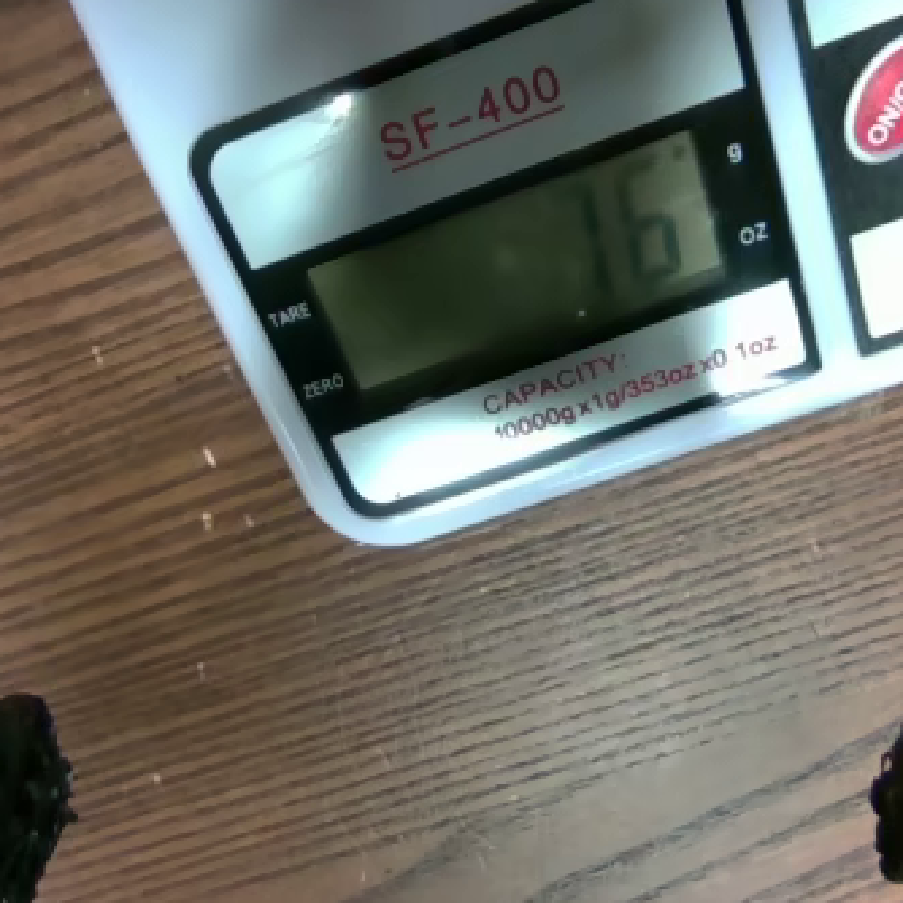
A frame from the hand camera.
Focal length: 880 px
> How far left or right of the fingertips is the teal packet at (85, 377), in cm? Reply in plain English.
I can't tell, because I don't see any teal packet.
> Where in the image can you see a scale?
(517, 247)
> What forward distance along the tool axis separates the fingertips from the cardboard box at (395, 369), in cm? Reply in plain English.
The camera can't see the cardboard box from here.
